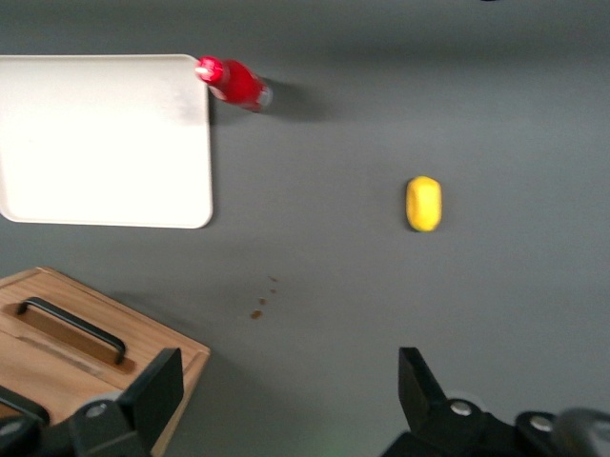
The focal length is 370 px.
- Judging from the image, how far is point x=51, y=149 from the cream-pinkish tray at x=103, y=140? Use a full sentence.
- Point x=51, y=149 and the cream-pinkish tray at x=103, y=140 are 3.6 inches apart.
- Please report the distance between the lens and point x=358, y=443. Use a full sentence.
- The camera sees point x=358, y=443 at a depth of 26.1 inches.
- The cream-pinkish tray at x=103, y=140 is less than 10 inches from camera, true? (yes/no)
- no
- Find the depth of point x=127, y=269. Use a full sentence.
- The camera sees point x=127, y=269 at a depth of 24.8 inches.
